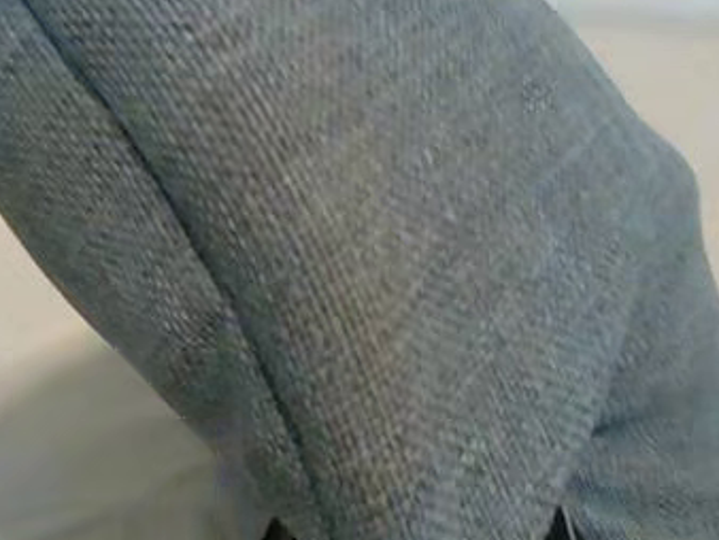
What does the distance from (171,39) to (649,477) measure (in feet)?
0.289

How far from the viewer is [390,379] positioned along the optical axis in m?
0.068

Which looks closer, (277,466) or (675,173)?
(277,466)

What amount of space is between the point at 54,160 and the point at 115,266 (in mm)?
12

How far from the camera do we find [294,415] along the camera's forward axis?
0.069 m

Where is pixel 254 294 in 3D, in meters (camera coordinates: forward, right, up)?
(0.071, -0.009, -0.002)

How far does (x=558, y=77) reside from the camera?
10.1 cm

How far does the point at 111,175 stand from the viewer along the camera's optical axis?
0.254 feet

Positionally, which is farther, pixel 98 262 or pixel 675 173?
pixel 675 173

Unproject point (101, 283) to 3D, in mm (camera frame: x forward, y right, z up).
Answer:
(82, -25, -1)

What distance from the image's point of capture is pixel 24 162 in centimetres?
8.2

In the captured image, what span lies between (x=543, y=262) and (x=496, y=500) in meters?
0.026

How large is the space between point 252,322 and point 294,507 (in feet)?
0.051

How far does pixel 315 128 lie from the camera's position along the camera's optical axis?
0.076m

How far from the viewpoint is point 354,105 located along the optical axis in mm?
80

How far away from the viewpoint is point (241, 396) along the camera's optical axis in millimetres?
73

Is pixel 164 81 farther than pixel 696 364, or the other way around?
pixel 696 364

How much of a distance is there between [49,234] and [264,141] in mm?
26

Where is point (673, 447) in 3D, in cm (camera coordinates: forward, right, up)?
(12.6, 4.4, -2.6)

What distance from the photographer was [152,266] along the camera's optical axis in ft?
0.253
